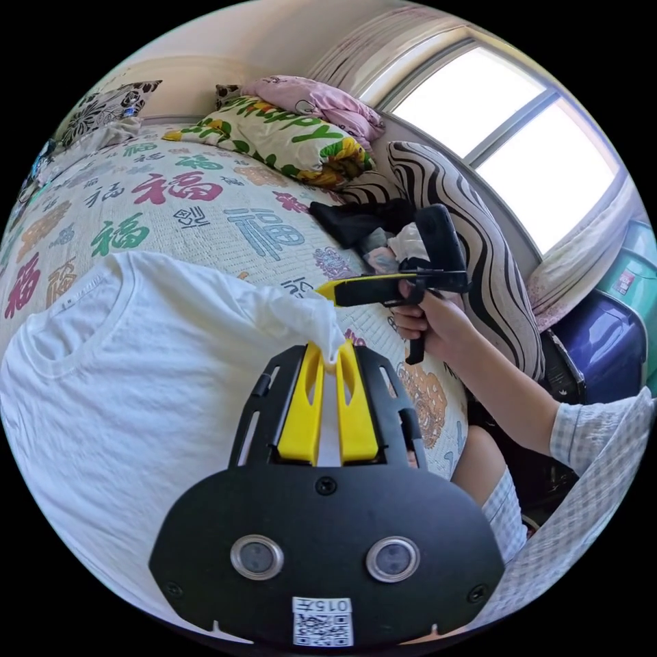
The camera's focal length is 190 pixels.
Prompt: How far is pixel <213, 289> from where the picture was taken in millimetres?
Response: 212 mm

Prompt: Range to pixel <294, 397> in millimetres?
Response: 81 mm

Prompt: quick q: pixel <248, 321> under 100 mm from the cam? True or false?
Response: false

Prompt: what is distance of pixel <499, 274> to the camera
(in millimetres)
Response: 395 mm

